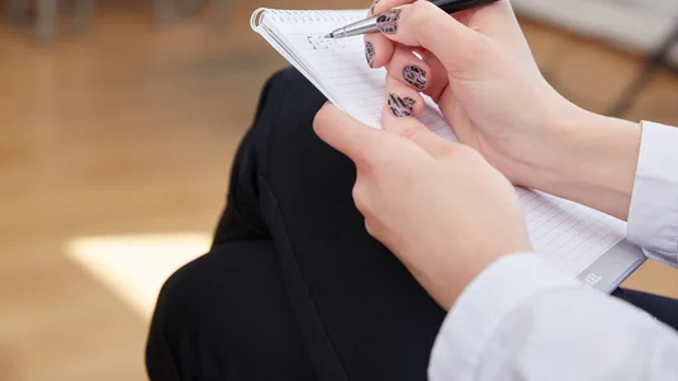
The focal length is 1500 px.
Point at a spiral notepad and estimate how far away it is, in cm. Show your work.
Position in the image: (365, 100)
Opposite edges: (259, 9), (627, 275)
Size in pixels = sqrt((627 - 259)**2 + (275 - 9)**2) = 454 px
Actual size ~ 19.9 cm
Distance from the camera = focal length * actual size / size in pixels = 1500 * 19.9 / 454 = 65.7 cm
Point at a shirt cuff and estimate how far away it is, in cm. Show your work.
Position in the image: (660, 189)
Opposite edges: (653, 256), (668, 127)
Size in pixels = sqrt((668 - 653)**2 + (256 - 127)**2) = 130 px
Actual size ~ 5.6 cm
Distance from the camera = focal length * actual size / size in pixels = 1500 * 5.6 / 130 = 64.6 cm
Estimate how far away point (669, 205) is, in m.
0.647
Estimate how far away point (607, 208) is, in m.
0.667
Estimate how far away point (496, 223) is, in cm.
55.9
